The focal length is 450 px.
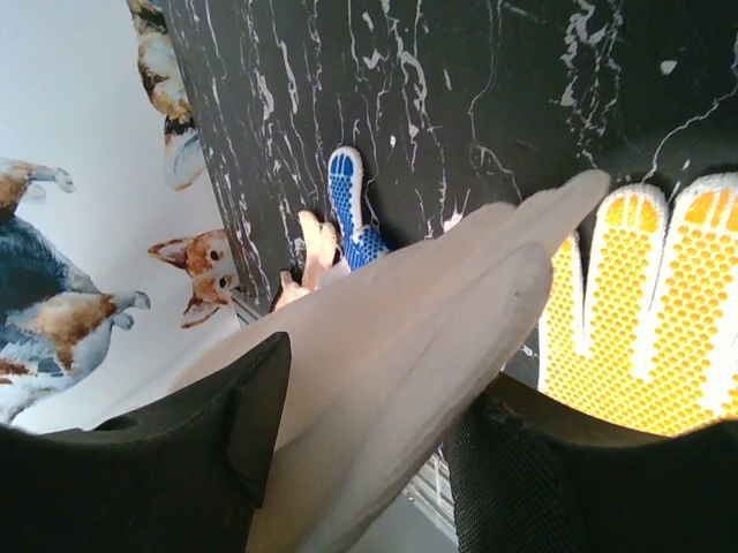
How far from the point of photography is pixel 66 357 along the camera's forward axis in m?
0.624

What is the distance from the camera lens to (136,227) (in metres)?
0.636

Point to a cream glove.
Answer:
[461,288]

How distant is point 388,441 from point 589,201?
13.2cm

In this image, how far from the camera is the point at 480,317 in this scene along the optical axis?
0.111 m

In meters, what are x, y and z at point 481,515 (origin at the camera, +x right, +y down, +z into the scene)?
(0.023, 0.048, 0.092)

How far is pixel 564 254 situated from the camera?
0.667 feet

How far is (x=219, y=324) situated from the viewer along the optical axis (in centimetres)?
75.4

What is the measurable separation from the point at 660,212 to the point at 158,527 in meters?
0.178

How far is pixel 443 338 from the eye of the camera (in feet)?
0.370

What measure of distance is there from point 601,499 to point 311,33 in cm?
32.6

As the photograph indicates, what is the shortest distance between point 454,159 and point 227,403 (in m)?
0.194

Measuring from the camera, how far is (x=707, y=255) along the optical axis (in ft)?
0.512

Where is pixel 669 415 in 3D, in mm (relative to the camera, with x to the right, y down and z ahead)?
(126, 57, 189)

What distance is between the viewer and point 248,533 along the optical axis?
4.03 inches

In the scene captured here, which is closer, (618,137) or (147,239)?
(618,137)

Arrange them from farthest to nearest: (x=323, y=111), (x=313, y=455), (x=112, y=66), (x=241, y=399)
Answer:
(x=112, y=66)
(x=323, y=111)
(x=313, y=455)
(x=241, y=399)

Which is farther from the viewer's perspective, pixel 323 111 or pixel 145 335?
pixel 145 335
